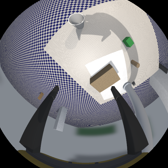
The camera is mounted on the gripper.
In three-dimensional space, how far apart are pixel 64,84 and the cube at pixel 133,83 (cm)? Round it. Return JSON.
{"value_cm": 131}
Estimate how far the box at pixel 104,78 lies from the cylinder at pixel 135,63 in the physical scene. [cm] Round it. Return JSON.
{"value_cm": 25}
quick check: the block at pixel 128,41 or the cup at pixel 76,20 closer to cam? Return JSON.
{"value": "cup"}
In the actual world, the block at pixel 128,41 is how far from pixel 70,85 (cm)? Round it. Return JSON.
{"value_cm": 129}
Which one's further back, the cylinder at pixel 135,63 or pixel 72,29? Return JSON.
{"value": "cylinder at pixel 135,63"}
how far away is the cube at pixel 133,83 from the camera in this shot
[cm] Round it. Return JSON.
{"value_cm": 40}
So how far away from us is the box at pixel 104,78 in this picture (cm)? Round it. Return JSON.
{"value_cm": 34}
